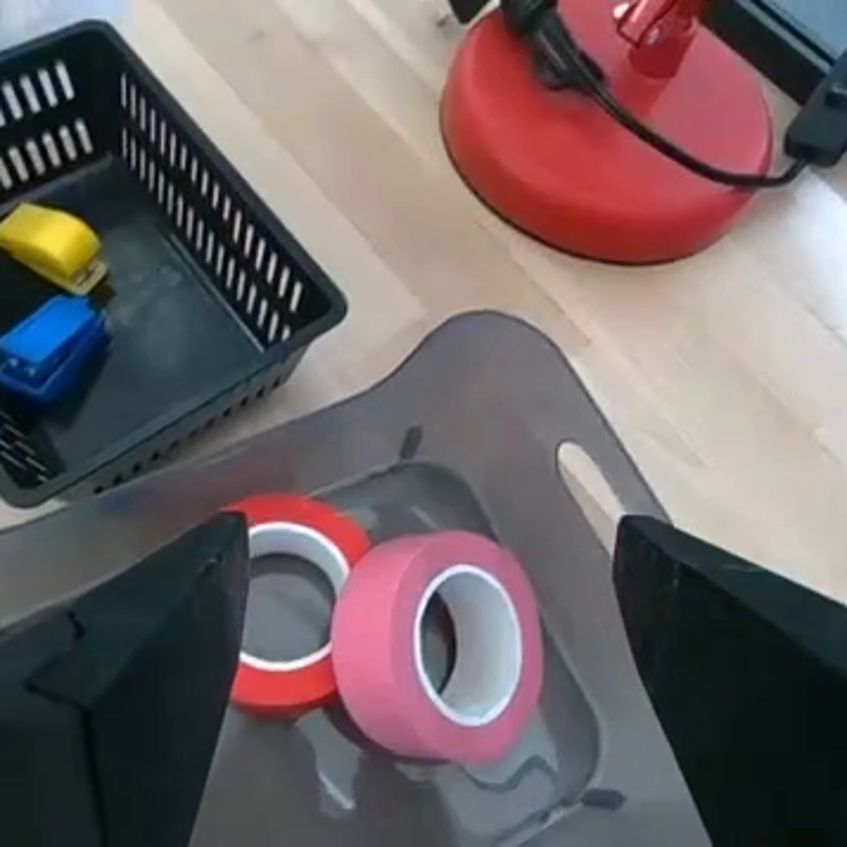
> In a horizontally flipped copy of this photo, which side of the blue stapler seen at <51, 345> would the red tape be on: left or right?
left
> Which of the red tape or the yellow stapler seen at <46, 238> leaves more empty space between itself and the bottom of the image?
the yellow stapler
> If a divider were set up midway between the red tape and the blue stapler seen at <51, 345>, which compartment would the red tape end up in, from the camera's view: left or right?
right
> Sweeping upward from the bottom border of the picture, would the yellow stapler seen at <46, 238> be reached after the red tape?
yes
